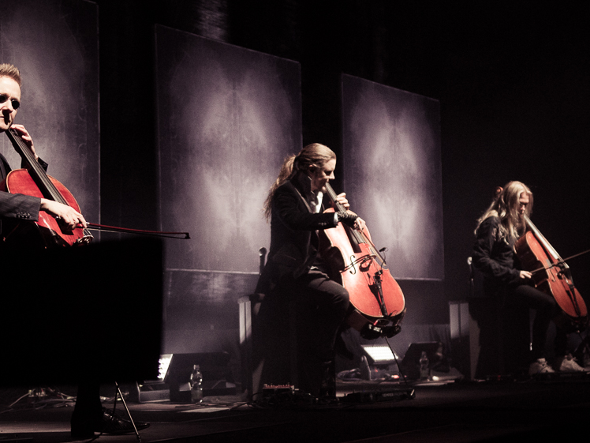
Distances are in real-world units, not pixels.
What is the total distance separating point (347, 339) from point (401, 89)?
259 cm

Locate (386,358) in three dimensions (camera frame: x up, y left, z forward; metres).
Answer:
(-1.15, -0.77, 7.53)

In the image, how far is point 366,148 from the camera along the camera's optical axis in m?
7.72

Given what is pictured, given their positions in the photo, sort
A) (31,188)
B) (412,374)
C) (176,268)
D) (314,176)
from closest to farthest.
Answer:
(31,188), (314,176), (176,268), (412,374)

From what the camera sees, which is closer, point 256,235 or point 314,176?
point 314,176

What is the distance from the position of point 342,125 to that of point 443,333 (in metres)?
2.38

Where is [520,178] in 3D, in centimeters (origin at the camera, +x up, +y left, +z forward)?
(46, -236, 932)

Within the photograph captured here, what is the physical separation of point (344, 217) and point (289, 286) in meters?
0.52

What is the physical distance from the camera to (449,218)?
31.1 feet

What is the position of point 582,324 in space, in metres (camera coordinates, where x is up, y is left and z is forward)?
(-0.77, -2.16, 6.64)

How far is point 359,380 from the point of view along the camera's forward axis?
25.1ft

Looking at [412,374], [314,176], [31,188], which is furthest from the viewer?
[412,374]

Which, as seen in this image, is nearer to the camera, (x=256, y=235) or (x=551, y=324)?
(x=256, y=235)

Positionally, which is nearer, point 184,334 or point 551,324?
point 184,334

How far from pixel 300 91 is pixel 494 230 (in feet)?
6.59

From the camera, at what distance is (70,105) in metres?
5.65

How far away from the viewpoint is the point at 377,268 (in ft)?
16.5

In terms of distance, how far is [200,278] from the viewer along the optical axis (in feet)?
22.2

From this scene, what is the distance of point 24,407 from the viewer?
5.82 meters

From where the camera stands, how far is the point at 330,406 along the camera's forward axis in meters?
4.41

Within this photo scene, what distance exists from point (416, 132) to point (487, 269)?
7.20ft

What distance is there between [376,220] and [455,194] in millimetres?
2080

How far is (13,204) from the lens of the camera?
9.90 feet
